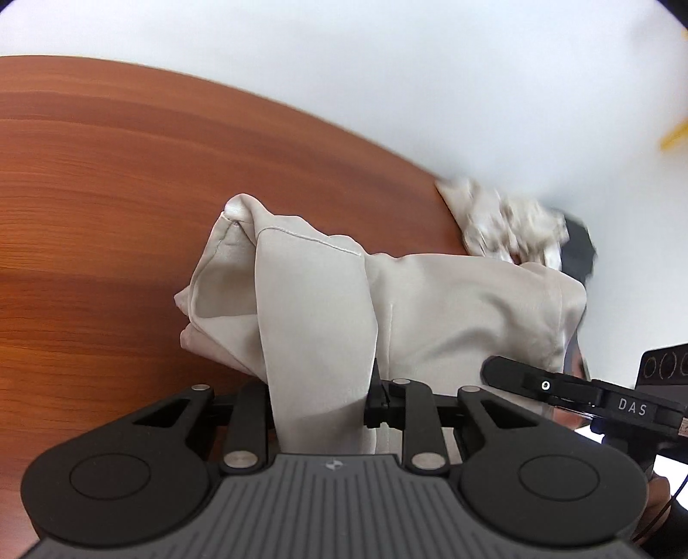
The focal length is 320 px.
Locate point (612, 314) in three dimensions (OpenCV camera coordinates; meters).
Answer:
(0.978, 0.079, 0.822)

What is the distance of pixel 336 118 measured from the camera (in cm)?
50.5

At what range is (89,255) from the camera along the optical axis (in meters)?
0.198

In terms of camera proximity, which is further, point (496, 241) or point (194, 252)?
point (496, 241)

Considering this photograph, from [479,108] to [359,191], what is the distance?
1.131ft

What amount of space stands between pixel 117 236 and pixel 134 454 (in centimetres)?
23.1

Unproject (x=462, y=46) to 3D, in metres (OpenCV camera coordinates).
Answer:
(0.214, -0.414, 0.392)

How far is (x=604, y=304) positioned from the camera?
2.777ft

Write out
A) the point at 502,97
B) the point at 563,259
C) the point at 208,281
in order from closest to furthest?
the point at 208,281 < the point at 502,97 < the point at 563,259

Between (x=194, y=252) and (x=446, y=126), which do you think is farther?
(x=446, y=126)

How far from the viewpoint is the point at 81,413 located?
0.493 feet

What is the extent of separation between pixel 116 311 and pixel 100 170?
148 mm

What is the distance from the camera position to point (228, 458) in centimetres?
6.0

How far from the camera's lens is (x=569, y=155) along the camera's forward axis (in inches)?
26.66

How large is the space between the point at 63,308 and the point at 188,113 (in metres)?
0.283

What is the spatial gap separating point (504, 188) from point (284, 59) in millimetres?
684

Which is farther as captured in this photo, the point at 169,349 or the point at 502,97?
the point at 502,97

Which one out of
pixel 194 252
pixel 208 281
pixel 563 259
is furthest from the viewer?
pixel 563 259

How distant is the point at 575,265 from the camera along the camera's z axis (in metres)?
0.750

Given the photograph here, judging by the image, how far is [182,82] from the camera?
342 mm

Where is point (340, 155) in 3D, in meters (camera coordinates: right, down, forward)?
(0.007, -0.216, 0.475)

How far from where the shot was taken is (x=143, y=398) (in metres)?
0.184

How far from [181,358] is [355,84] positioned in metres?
0.478
